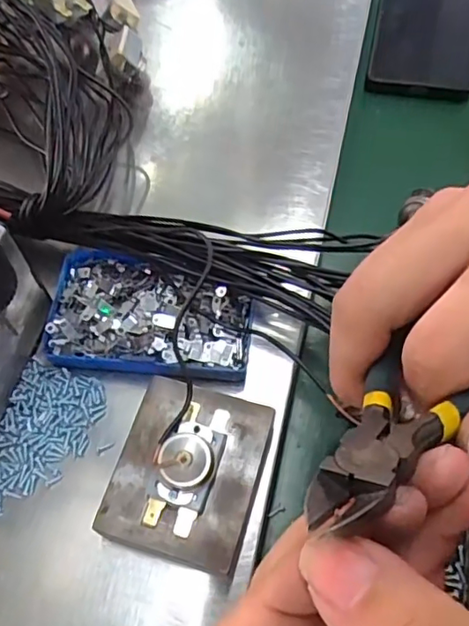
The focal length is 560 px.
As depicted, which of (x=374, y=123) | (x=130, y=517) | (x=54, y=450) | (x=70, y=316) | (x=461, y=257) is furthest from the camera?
(x=374, y=123)

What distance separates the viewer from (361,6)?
462 mm

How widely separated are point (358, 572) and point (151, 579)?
16.9cm

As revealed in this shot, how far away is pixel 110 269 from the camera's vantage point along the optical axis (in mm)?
325

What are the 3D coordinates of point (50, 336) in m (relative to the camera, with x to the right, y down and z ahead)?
(-0.102, 0.013, 0.308)

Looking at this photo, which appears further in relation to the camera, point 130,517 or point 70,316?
point 70,316

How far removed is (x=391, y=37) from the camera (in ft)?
1.569

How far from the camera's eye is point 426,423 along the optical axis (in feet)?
0.473

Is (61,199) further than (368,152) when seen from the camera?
No

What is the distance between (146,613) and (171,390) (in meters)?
0.103

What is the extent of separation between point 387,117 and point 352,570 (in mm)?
400

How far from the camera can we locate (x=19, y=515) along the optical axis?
269 millimetres

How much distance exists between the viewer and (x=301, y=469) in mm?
299

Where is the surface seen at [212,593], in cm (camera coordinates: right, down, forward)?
(-1.0, 13.0, 25.2)

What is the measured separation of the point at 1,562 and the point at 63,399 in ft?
0.277

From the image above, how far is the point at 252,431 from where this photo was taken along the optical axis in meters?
0.263

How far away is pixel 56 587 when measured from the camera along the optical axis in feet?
0.826

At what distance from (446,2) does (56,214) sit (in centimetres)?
39.7

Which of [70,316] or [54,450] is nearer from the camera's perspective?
[54,450]

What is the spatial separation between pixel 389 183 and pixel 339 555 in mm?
424

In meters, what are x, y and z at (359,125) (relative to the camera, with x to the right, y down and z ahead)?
(0.098, -0.147, 0.455)

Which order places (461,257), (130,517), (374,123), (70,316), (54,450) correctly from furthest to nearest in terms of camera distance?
1. (374,123)
2. (70,316)
3. (54,450)
4. (130,517)
5. (461,257)

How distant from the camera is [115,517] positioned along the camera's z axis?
0.245 meters
